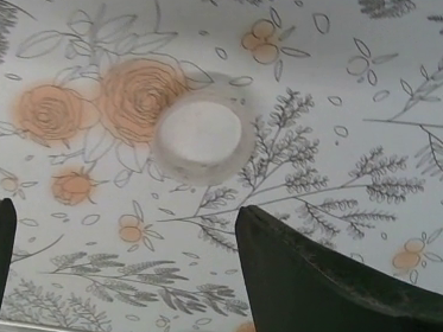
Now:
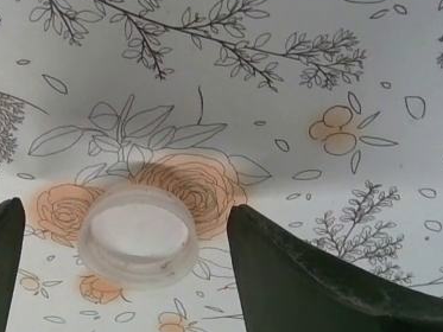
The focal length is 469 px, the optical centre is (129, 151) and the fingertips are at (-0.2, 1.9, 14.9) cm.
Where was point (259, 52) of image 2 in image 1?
out of view
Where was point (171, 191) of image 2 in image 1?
[133, 94]
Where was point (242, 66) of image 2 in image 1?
out of view
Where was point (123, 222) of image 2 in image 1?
[93, 124]
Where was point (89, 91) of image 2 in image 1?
[70, 0]
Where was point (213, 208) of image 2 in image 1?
[166, 109]
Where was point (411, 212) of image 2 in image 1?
[323, 118]
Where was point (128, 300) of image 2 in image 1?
[94, 202]
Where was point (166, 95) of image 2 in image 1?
[131, 5]
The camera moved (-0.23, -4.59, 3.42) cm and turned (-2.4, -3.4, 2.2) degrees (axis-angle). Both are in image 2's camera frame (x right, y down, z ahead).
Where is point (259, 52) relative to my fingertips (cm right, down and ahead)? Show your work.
Same point in image 1: out of view, so can't triangulate
Depth: about 13.0 cm
Right of the camera = (x - centre x) * depth / focal length = (259 - 129) * 13.0 / 469 = 3.6 cm
Down from the camera = (y - centre y) * depth / focal length = (52 - 151) * 13.0 / 469 = -2.7 cm
From the fingertips = (right, down, depth) - fingertips = (3.6, -2.7, 13.0) - (-0.2, 1.9, 14.9) = (3.8, -4.6, -1.9) cm
If I closed now, would that point be between the fingertips? no
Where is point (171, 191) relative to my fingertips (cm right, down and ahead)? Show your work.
Same point in image 1: (133, 94)
Lens distortion: small
With the camera's turn undone = (133, 94) rotated by (2.4, 3.4, -2.2) degrees = (158, 73)
Parallax in y = 73 - 191 = -118 px
Pixels from centre = 73 - 151 = -78 px
Depth = (focal length * move down - pixels from centre * move ahead) / parallax = (469 * (-4.59) - (-78) * 3.42) / (-118) = (-2152.71 - (-266.76)) / (-118) = -1885.95 / (-118) = 16.0 cm
Right of the camera = (x - centre x) * depth / focal length = (171 - 129) * 16.0 / 469 = 1.4 cm
Down from the camera = (y - centre y) * depth / focal length = (191 - 151) * 16.0 / 469 = 1.4 cm
From the fingertips = (right, down, depth) - fingertips = (1.4, 1.4, 16.0) - (-0.2, 1.9, 14.9) = (1.6, -0.5, 1.1) cm
If I closed now, would that point be between the fingertips? maybe
